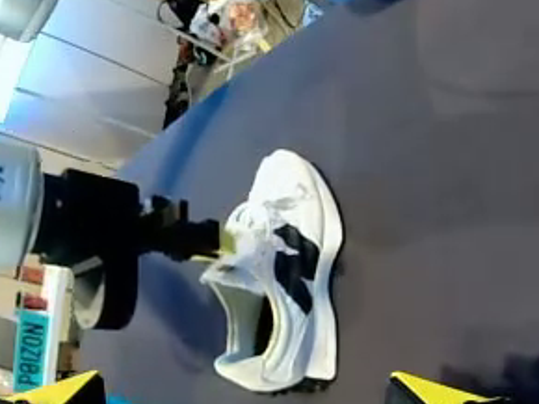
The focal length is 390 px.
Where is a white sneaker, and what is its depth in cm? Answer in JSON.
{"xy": [270, 287], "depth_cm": 38.3}
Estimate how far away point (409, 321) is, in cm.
35.1
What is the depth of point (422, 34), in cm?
40.6
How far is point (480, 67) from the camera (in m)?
0.339
